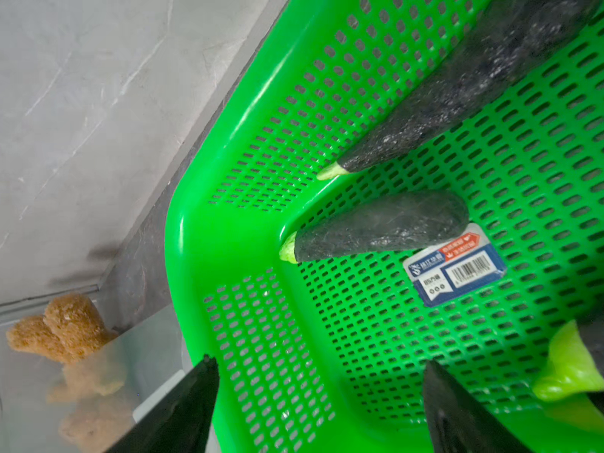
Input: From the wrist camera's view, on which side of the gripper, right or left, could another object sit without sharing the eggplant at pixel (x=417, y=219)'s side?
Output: Left
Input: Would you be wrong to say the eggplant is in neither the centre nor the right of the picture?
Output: Yes
